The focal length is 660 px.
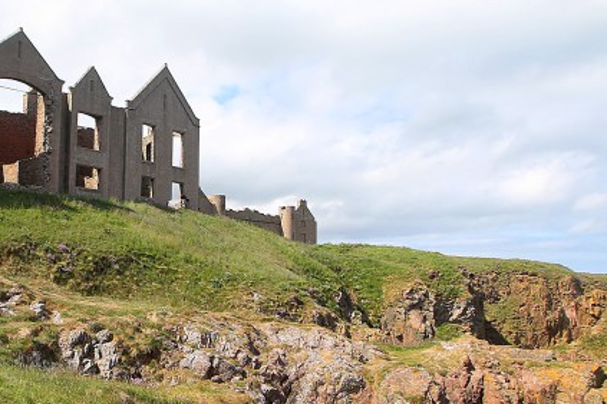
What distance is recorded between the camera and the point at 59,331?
625 inches

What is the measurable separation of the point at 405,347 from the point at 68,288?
12.2 m

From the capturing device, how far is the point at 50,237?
26802 millimetres

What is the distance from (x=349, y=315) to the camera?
32.1 m

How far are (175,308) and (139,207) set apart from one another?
1783cm

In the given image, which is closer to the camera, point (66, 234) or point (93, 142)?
point (66, 234)

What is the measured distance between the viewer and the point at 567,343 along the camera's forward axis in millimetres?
42218

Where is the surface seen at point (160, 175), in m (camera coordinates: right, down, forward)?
(-9.82, -1.81, 43.99)

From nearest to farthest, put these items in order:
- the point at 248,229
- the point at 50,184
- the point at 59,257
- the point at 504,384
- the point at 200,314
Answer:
the point at 504,384 < the point at 200,314 < the point at 59,257 < the point at 50,184 < the point at 248,229

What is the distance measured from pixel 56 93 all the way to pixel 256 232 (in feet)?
51.3

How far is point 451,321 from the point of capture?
38218 millimetres

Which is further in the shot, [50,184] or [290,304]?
[50,184]

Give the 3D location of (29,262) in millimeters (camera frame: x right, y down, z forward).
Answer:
(-10693, 2382, 24079)

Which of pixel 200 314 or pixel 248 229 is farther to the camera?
pixel 248 229

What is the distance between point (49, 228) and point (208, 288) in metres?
7.78

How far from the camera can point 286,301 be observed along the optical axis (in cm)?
2701

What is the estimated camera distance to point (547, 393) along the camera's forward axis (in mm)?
16216

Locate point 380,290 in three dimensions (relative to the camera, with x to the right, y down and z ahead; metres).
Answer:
(4.19, 5.17, 39.63)

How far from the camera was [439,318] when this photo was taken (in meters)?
38.0

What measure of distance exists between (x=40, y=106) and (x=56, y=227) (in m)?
12.6

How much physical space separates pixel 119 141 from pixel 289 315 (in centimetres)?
2105

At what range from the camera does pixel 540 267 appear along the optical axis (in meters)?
51.8

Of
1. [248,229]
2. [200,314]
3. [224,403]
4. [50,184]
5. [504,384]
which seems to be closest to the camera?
[224,403]
